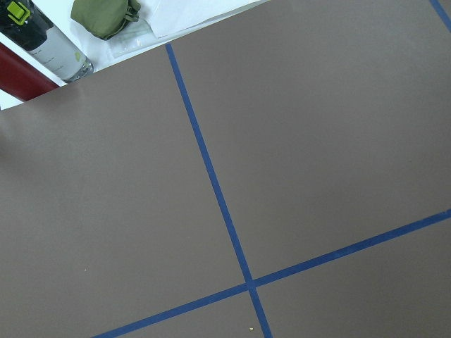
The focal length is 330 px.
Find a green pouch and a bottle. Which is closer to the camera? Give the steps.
Green pouch: pixel (106, 15), depth ≈ 63.6 cm
Bottle: pixel (43, 42), depth ≈ 54.7 cm
Compare the depths: 54.7 < 63.6
Closer to the camera: bottle
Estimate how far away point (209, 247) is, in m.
0.451
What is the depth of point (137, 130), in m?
0.507
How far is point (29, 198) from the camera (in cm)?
50.7
